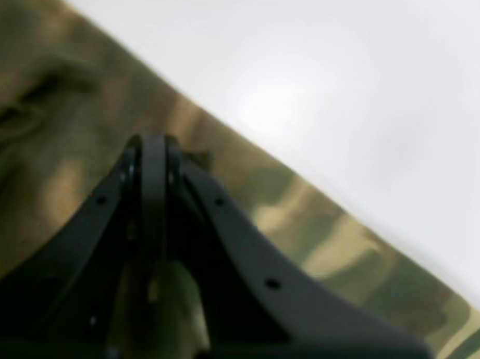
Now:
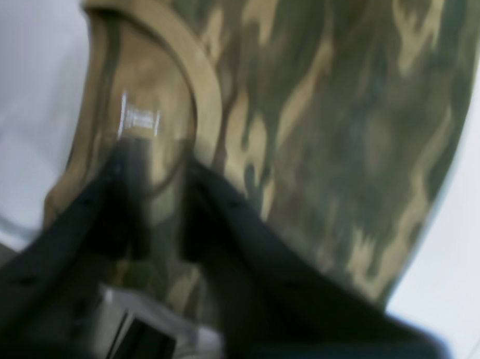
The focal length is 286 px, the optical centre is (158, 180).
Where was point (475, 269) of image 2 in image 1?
out of view
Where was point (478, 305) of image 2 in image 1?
out of view
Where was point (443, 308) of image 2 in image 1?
out of view
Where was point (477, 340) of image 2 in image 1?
out of view
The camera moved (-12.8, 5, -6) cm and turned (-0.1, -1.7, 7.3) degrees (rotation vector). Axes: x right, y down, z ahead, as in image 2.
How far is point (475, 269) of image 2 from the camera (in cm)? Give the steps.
Same point in image 1: out of view, so can't triangulate
Depth by eye ≈ 17.7 cm
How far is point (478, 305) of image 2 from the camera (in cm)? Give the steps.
Same point in image 1: out of view, so can't triangulate
Depth by eye ≈ 17.9 cm
